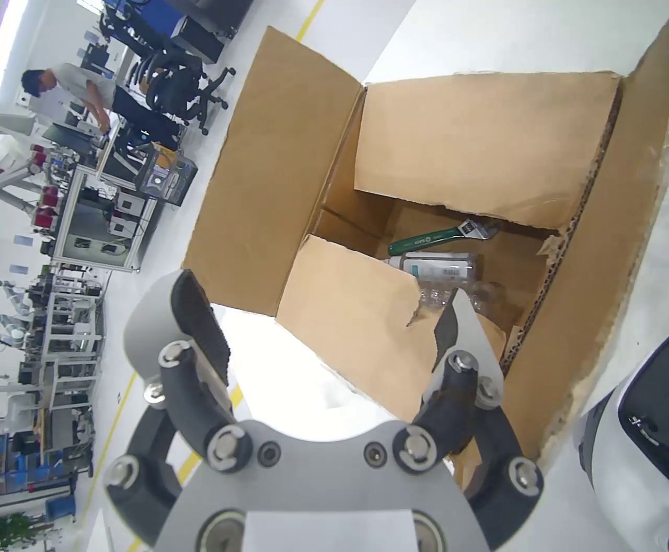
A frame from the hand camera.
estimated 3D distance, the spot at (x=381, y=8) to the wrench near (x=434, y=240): 179.7 cm
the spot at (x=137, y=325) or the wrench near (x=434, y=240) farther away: the wrench near (x=434, y=240)
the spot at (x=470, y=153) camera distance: 22.2 cm
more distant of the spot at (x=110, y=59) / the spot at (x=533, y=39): the spot at (x=110, y=59)
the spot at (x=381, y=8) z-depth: 132.2 cm
